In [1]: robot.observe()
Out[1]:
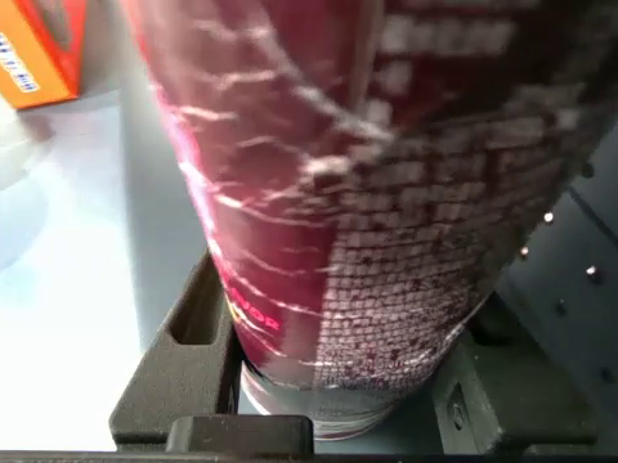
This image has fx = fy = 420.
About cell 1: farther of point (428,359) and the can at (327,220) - point (428,359)
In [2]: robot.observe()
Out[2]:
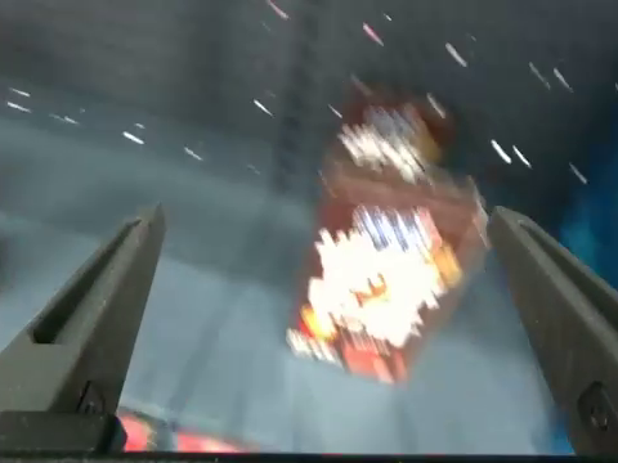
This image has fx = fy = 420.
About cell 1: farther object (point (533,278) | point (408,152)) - point (533,278)
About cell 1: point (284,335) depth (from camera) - 70mm
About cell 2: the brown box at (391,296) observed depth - 283mm
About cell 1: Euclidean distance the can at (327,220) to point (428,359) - 47mm
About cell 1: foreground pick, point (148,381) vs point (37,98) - point (148,381)
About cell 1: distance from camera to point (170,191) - 223mm
